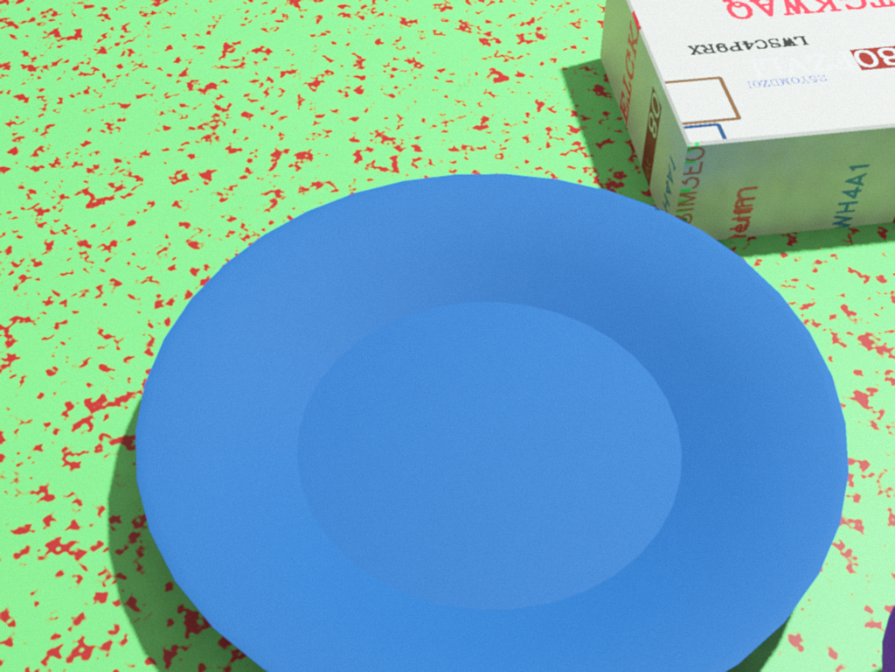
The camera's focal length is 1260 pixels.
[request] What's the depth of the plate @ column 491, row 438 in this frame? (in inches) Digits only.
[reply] 12.8
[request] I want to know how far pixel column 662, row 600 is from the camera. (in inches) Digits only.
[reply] 11.3
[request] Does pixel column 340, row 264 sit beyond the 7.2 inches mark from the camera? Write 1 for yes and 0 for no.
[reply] 1
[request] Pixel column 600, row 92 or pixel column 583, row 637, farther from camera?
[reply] pixel column 600, row 92
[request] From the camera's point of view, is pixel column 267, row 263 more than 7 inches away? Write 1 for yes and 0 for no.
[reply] 1
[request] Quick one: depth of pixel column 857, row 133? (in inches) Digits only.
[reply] 14.0
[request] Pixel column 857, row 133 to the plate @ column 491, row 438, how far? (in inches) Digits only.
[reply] 5.4
